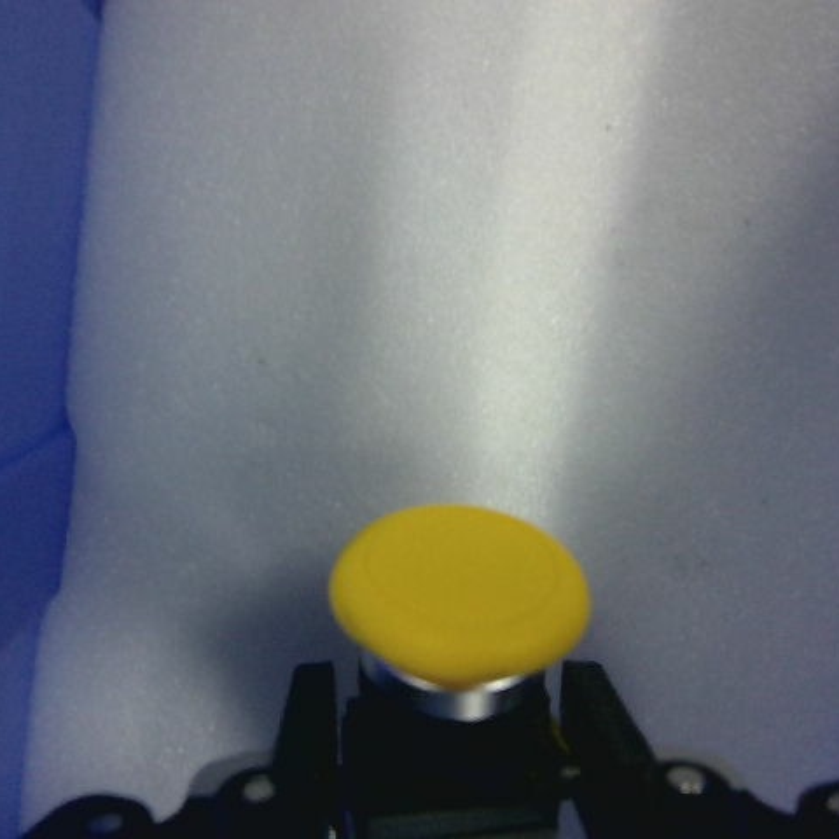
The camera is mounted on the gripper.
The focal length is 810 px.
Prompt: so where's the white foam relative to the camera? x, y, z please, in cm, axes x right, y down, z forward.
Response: (3.8, -2.9, 15.5)

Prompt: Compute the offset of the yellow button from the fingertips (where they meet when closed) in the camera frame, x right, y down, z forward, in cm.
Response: (0.0, -2.9, -2.6)

